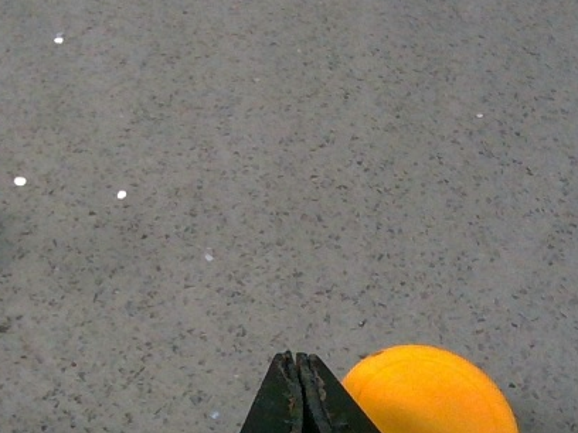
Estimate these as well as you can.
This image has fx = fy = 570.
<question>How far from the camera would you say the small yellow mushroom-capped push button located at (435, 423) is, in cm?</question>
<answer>The small yellow mushroom-capped push button located at (435, 423) sits about 11.7 centimeters away.</answer>
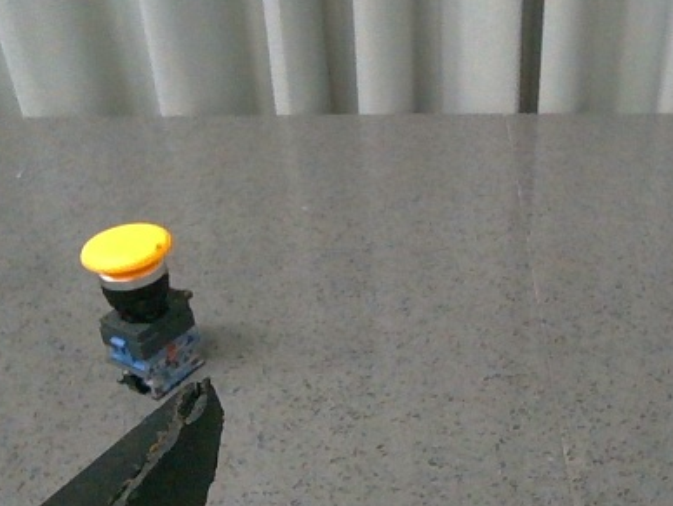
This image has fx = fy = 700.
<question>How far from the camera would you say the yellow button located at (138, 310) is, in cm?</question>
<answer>The yellow button located at (138, 310) sits about 32.1 centimeters away.</answer>
